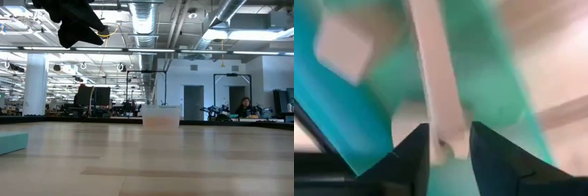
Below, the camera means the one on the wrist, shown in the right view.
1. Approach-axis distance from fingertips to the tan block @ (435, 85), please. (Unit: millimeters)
11 mm
